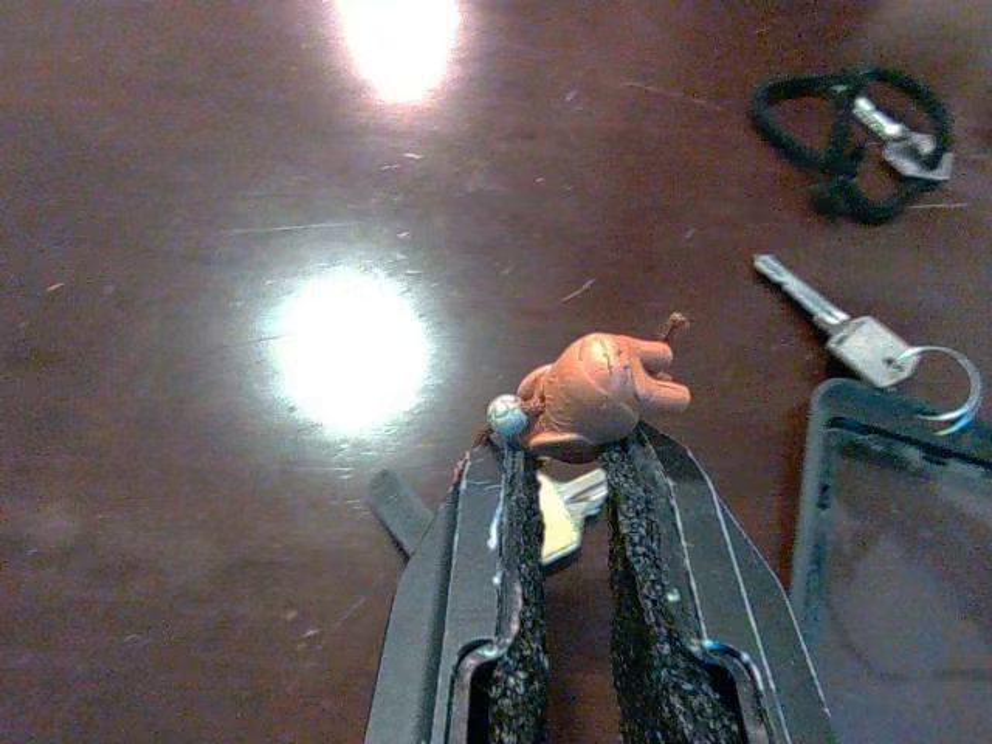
> Width of the small brown hand-shaped charm seen at (583, 402) please. Measure in cm.
1.5 cm.
> Using depth, how far is the key seen at (859, 341) from the small brown hand-shaped charm seen at (583, 402)? Measure in cm.
10.6 cm.
> Tell me the distance between the camera and the key seen at (859, 341). Measure in cm.
15.7 cm.
> What's the end-to-end length of the small brown hand-shaped charm seen at (583, 402)? Measure in cm.
2.6 cm.
> what depth is the small brown hand-shaped charm seen at (583, 402) at
Measure in cm.
8.7 cm.
